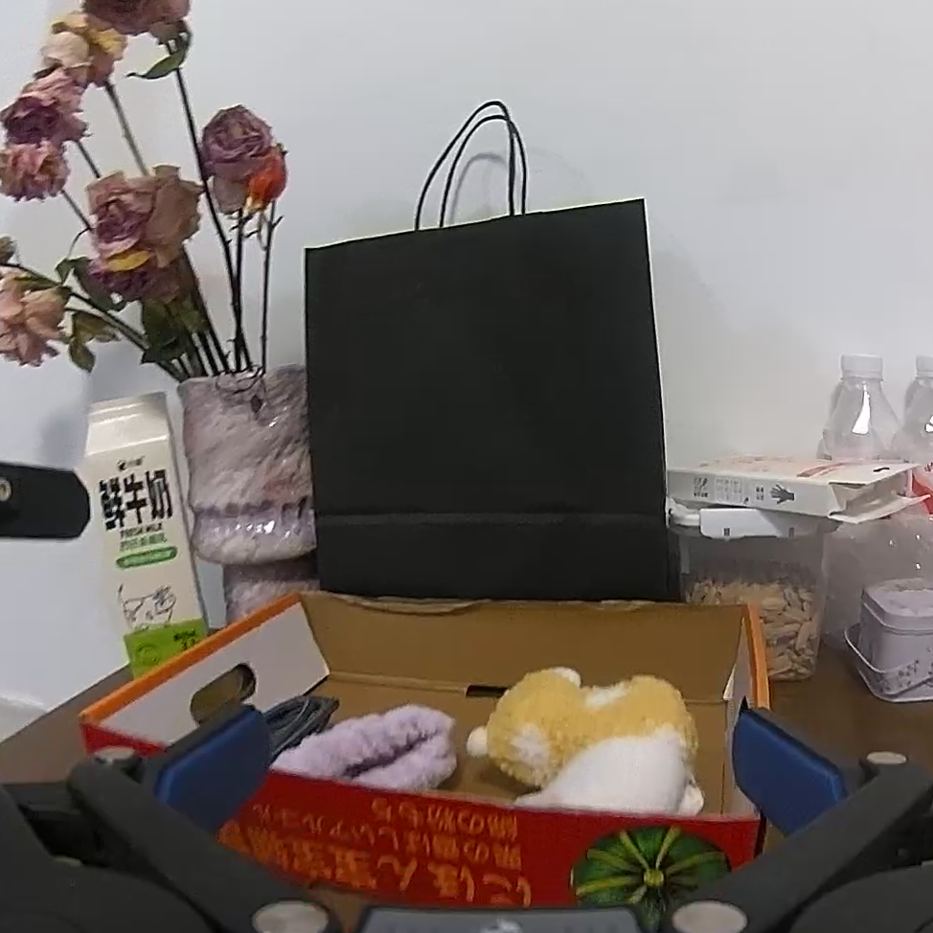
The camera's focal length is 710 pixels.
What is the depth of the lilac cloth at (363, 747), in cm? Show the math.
Real span: about 8.1 cm
Edges: (293, 747), (453, 747)
Span in pixels = 453 - 293 = 160 px
Depth = focal length * real span / span in pixels = 710 * 8.1 / 160 = 35.9 cm
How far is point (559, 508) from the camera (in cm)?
46.7
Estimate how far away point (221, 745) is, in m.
0.11
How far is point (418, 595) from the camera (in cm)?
50.9
